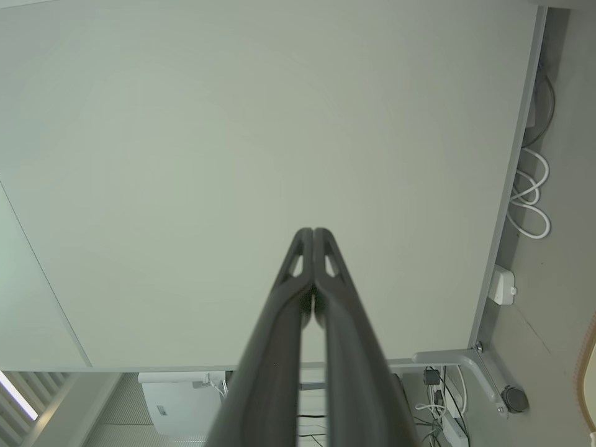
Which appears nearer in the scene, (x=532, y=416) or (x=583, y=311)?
(x=583, y=311)

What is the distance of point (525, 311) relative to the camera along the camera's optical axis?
2.348 feet

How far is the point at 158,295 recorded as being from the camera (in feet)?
2.701

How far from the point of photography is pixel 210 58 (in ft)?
1.869

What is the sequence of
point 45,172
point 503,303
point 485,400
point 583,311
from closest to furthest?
point 583,311 < point 45,172 < point 503,303 < point 485,400

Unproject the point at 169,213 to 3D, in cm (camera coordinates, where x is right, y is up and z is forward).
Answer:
(-29.6, 2.4, 71.5)

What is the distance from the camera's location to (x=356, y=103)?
0.592 metres

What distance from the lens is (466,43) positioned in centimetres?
53.4

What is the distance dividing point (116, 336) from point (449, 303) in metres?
0.948

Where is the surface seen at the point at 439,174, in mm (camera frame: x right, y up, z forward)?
(310, 107, 646)

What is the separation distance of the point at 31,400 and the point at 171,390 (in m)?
1.979

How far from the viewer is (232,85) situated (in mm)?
588

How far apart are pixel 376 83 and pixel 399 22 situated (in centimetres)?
10.8

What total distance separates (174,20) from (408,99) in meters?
0.455

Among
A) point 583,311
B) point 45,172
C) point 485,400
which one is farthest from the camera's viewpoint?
point 485,400

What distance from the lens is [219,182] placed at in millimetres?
678

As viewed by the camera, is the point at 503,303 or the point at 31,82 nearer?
the point at 31,82

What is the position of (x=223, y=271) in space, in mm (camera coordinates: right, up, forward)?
(-188, -122, 783)

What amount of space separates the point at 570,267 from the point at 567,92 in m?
0.350

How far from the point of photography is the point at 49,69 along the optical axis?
585 mm

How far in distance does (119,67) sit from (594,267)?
96.5 cm

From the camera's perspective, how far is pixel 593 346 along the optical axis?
0.357 m
